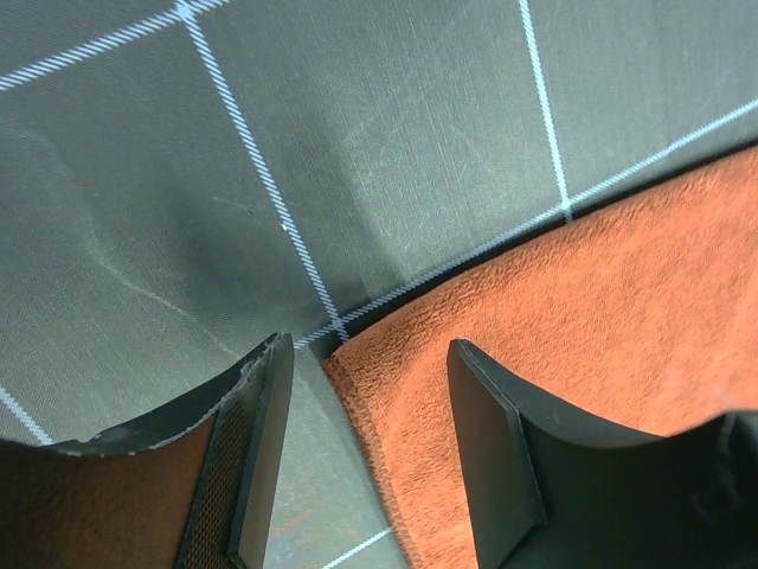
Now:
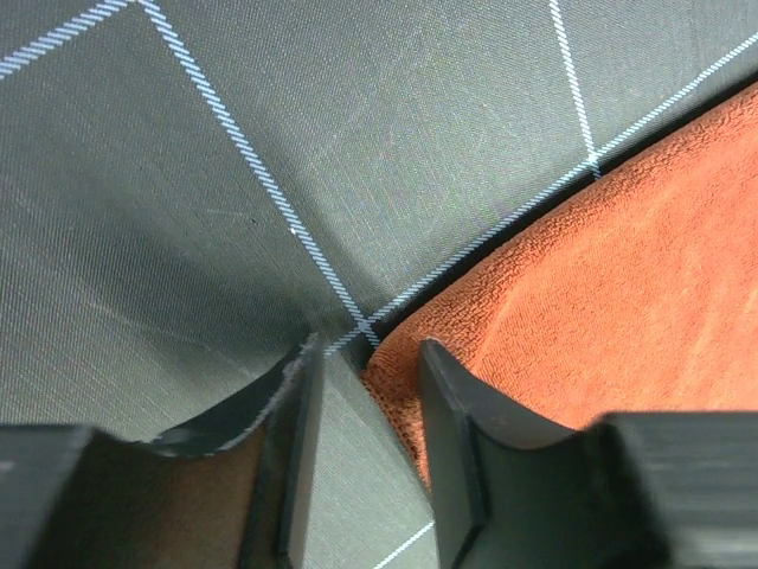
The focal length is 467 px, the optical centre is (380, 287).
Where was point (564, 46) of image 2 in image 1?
[543, 100]
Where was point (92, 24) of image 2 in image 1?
[145, 34]
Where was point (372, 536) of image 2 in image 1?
[322, 533]
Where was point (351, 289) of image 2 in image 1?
[329, 288]
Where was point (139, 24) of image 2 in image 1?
[181, 38]
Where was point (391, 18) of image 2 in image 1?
[392, 59]
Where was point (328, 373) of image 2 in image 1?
[297, 365]
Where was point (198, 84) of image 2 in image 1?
[221, 92]
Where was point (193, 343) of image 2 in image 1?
[182, 313]
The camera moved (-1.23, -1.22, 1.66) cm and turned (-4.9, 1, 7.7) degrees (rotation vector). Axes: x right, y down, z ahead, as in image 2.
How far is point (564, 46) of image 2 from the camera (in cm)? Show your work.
Match in image 1: (543, 100)
Lens distortion: small
With the camera's turn undone = (543, 100) rotated by (4.9, -1, -7.7) degrees = (510, 32)
Parallax in x = 510 - 564 = -54 px
Pixels from centre = 510 - 380 = 130 px
Depth = (focal length · move right - pixels from centre · move ahead) / parallax = (467 · (-1.23) - 130 · 1.66) / (-54) = (-574.41 - 215.8) / (-54) = -790.21 / (-54) = 14.6 cm
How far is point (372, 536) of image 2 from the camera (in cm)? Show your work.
Match in image 1: (322, 533)
Lens distortion: small
With the camera's turn undone = (322, 533) rotated by (4.9, -1, -7.7) degrees = (346, 490)
Parallax in y = 490 - 536 = -46 px
Pixels from centre = 490 - 287 = 203 px
Depth = (focal length · move down - pixels from centre · move ahead) / parallax = (467 · (-1.22) - 203 · 1.66) / (-46) = (-569.74 - 336.98) / (-46) = -906.72 / (-46) = 19.7 cm
